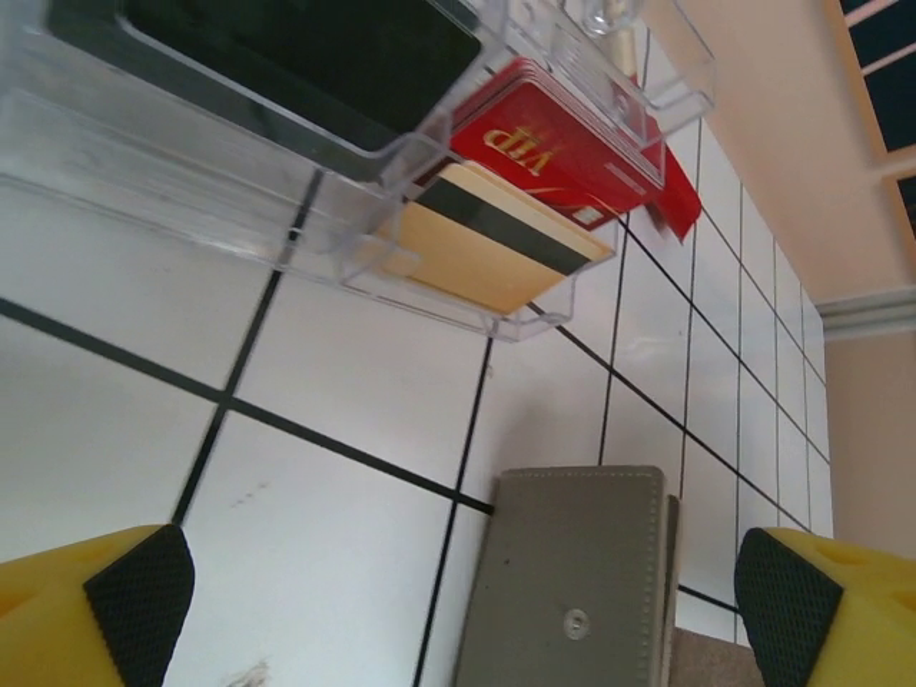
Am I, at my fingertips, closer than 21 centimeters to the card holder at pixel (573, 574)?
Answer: yep
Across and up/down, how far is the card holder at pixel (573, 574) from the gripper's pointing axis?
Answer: right by 3.9 centimeters, down by 8.4 centimeters
